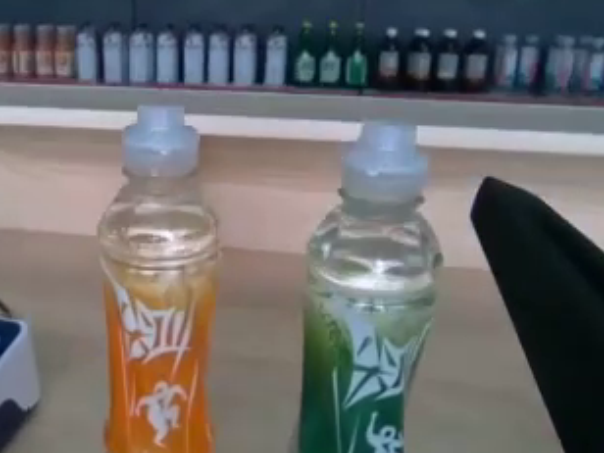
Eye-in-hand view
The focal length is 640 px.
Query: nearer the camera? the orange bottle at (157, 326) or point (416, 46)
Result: The orange bottle at (157, 326) is closer to the camera.
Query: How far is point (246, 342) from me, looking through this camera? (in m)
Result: 0.554 m or so.
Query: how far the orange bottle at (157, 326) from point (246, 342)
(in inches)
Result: Approximately 9.2 in.
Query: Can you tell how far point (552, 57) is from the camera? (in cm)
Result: Looks like 212.2 cm.
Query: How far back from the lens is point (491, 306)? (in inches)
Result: I'd estimate 25.7 in.
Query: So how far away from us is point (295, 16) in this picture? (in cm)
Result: Its depth is about 229.1 cm.
